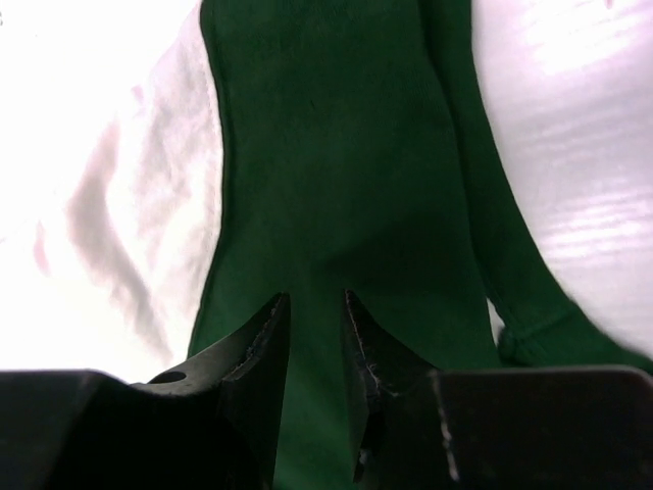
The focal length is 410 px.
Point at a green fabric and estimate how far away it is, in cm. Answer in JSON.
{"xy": [354, 189], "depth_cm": 14.2}
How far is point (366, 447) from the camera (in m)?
0.063
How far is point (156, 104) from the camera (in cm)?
15.9
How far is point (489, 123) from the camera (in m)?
0.132
